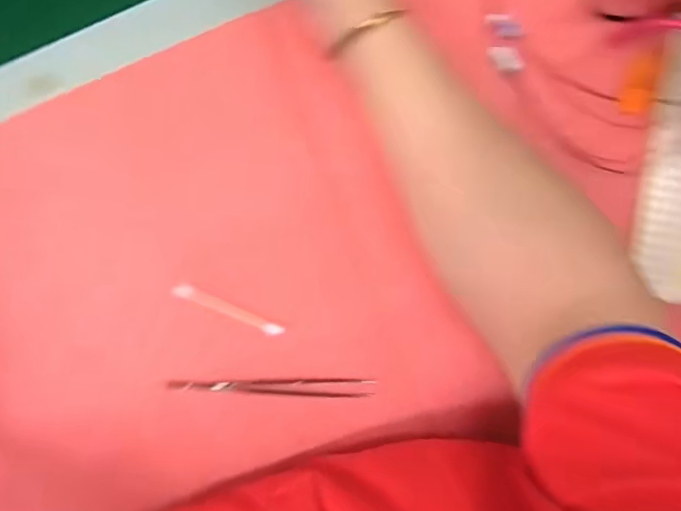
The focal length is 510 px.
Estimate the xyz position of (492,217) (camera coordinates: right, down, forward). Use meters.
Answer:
(0.080, -0.020, 0.273)

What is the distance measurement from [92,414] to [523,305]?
0.929ft

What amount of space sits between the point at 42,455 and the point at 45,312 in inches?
3.74

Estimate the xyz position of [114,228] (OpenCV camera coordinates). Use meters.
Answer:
(-0.149, -0.018, 0.340)

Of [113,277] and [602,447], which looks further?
[113,277]

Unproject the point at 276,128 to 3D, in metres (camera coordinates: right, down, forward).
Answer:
(-0.040, -0.079, 0.322)

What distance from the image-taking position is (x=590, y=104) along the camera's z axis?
30.7 cm

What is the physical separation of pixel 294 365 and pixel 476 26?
0.771 feet

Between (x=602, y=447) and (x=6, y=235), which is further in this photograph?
(x=6, y=235)

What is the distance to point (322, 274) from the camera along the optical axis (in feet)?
1.076

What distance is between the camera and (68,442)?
0.343 meters

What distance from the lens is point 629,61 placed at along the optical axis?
300 millimetres

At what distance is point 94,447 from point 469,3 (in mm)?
369

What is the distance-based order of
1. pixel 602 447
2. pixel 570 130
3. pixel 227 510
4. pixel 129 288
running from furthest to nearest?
pixel 129 288, pixel 570 130, pixel 227 510, pixel 602 447

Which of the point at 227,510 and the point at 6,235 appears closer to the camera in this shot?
the point at 227,510

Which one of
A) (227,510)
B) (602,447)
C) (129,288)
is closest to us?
(602,447)

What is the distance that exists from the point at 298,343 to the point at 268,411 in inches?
1.95

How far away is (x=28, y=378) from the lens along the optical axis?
34.4cm

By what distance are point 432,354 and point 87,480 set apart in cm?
24.5

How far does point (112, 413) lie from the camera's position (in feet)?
1.125

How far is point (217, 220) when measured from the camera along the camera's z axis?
0.330 meters

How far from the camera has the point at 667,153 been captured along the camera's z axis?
1.013ft

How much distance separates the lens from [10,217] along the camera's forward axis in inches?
13.49
